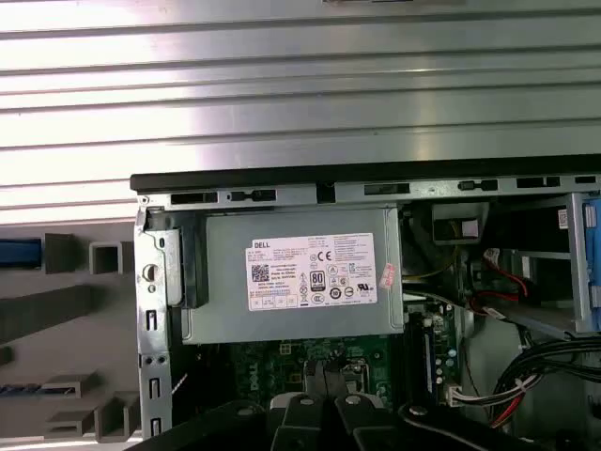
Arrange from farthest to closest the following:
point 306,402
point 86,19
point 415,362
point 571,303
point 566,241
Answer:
1. point 86,19
2. point 415,362
3. point 571,303
4. point 566,241
5. point 306,402

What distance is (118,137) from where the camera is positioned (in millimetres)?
382

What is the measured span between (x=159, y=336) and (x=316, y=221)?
4.41 inches

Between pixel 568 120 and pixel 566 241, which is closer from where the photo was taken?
pixel 566 241

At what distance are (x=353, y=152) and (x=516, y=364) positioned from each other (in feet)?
0.808

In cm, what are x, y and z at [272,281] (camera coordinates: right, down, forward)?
(-1.6, 3.0, 22.3)

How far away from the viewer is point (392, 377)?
362mm

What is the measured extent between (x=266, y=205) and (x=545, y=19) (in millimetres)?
396

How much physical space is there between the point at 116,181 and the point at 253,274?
0.237m

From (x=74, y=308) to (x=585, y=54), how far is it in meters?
0.582

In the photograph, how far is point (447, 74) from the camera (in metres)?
0.391

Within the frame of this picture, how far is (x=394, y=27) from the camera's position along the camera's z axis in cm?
39.1

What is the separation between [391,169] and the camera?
21.5 cm

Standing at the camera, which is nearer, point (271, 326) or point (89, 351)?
point (271, 326)

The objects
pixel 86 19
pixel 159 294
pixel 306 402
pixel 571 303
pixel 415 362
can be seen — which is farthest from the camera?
pixel 86 19

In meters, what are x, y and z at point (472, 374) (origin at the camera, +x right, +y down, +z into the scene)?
(0.174, 0.144, 0.369)

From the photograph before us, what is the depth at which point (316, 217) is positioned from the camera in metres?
0.224

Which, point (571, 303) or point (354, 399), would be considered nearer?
point (354, 399)

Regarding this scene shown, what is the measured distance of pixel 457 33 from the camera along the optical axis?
392 millimetres

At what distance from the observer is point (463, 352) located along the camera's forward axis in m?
0.368

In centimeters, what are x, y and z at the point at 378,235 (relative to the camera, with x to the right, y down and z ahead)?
(4.8, 0.3, 22.5)

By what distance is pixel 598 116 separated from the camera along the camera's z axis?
392mm

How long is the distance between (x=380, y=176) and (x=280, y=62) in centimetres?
23.5
